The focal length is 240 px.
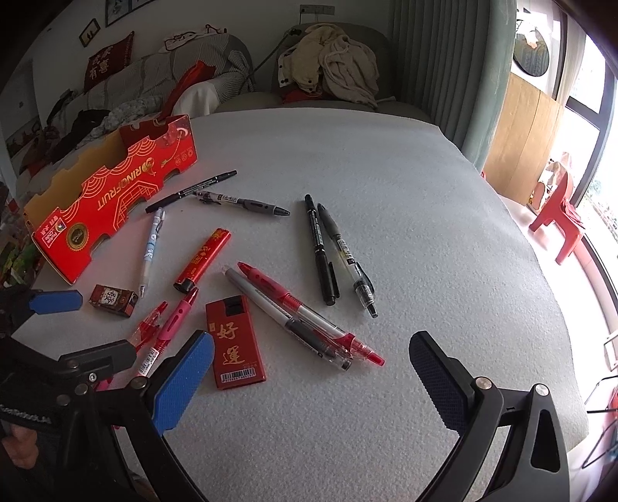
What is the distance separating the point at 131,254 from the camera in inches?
8.50

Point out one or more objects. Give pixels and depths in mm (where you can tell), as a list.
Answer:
- grey pen (277,313): 170 mm
- open red cardboard tray (112,201): 218 mm
- round grey table (425,216): 260 mm
- red plastic chair (556,216)

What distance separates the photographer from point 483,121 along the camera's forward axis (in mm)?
540

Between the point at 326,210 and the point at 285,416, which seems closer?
the point at 285,416

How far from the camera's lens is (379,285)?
0.198m

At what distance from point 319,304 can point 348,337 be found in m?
0.040

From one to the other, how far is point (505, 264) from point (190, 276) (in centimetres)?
34.0

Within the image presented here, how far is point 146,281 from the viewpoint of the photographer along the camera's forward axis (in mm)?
190

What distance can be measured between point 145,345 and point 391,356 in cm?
19.5

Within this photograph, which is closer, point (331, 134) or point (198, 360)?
point (198, 360)

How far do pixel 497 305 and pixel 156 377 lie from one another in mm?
268

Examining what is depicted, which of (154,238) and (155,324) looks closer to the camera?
(155,324)

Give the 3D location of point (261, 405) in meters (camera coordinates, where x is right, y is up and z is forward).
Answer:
(-0.033, -0.093, 0.135)

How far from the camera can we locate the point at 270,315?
6.83 inches

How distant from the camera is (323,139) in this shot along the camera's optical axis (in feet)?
1.310

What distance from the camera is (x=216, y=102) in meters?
0.859

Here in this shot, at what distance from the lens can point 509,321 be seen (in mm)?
169

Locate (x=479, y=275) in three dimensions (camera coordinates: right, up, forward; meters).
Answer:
(0.177, -0.012, 0.205)
